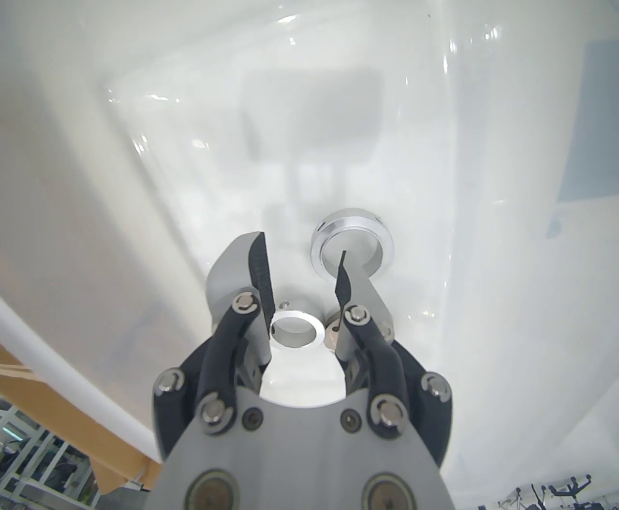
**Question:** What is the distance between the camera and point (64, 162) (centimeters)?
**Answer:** About 12.9 cm.

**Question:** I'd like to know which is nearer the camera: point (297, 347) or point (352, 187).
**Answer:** Point (352, 187).

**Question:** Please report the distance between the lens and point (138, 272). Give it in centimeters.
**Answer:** About 17.1 cm.

